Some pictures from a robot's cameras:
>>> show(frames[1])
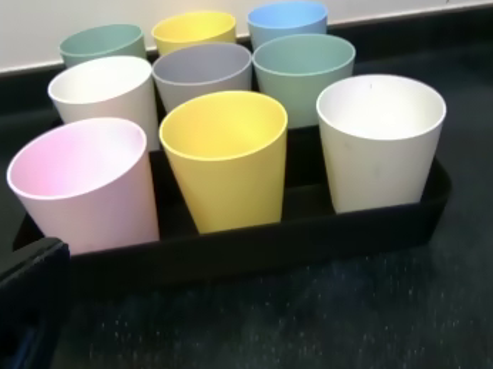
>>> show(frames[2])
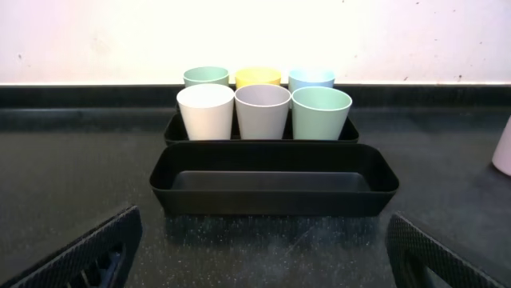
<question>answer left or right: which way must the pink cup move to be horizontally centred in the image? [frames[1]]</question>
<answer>Right.</answer>
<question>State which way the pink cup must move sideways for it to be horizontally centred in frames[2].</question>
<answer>Left.</answer>
